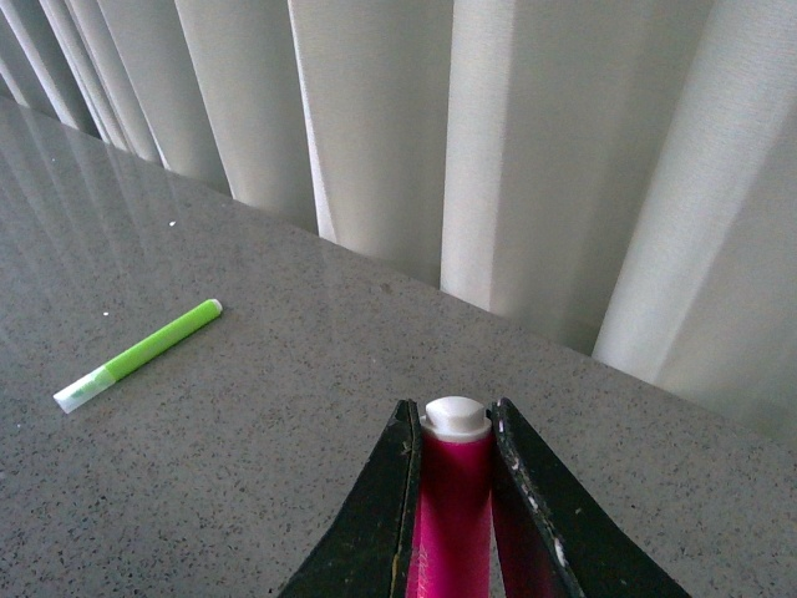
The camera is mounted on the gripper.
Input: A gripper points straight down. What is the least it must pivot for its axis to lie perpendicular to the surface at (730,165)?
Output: 84°.
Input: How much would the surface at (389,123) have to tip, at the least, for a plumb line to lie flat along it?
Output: 4°.
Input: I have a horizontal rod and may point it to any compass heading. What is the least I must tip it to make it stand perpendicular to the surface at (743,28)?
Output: 3°.
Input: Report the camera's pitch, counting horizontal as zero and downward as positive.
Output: 40°.
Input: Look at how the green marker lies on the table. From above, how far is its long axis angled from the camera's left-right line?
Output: 49°.
